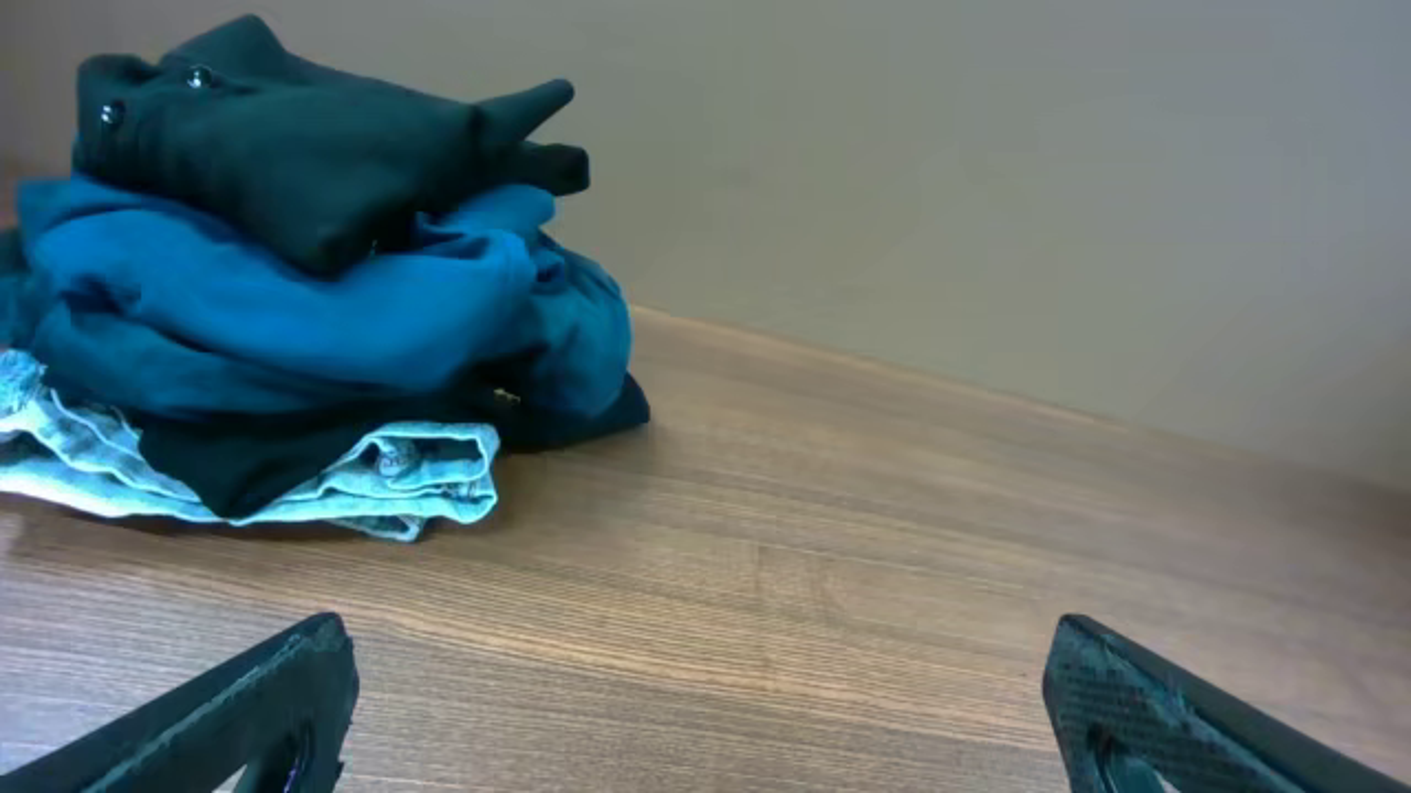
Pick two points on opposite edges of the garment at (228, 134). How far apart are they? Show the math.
True span ≈ 17.2 cm
Edge pixels: (77, 103), (483, 187)
Span in pixels = sqrt((483 - 77)^2 + (187 - 103)^2) = 415 px
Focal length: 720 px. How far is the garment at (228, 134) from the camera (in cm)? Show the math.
Distance = focal length * true span / span in pixels = 720 * 17.2 / 415 = 29.8 cm
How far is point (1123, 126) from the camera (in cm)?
54.3
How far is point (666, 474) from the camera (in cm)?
42.3
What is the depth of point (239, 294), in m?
0.259
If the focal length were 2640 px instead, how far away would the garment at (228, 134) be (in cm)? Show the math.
Distance = focal length * true span / span in pixels = 2640 * 17.2 / 415 = 109.4 cm
